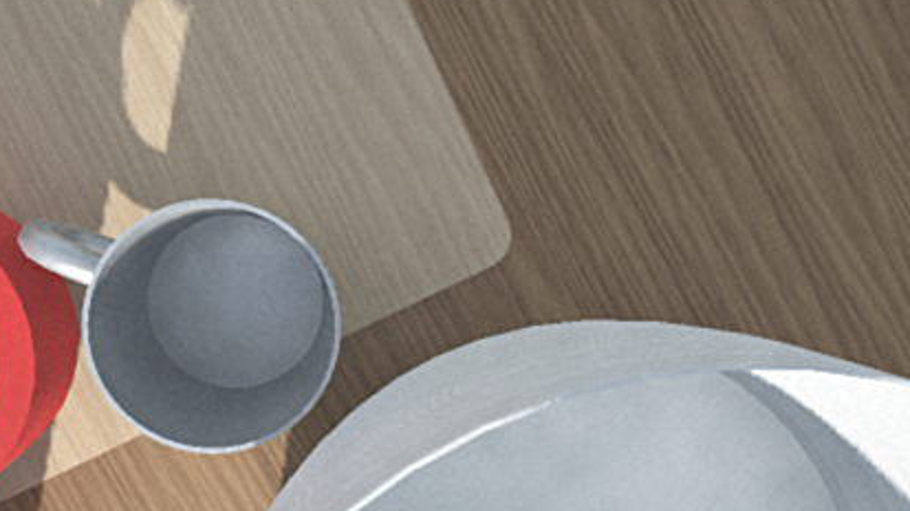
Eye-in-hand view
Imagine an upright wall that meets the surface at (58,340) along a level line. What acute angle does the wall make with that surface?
0 degrees
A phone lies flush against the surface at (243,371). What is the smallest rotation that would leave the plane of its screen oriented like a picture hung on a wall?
90 degrees
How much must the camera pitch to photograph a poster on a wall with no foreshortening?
82 degrees
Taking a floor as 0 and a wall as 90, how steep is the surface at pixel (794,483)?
0 degrees
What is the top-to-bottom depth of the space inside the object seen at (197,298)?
6.0 cm
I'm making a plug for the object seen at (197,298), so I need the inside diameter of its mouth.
6.8 cm
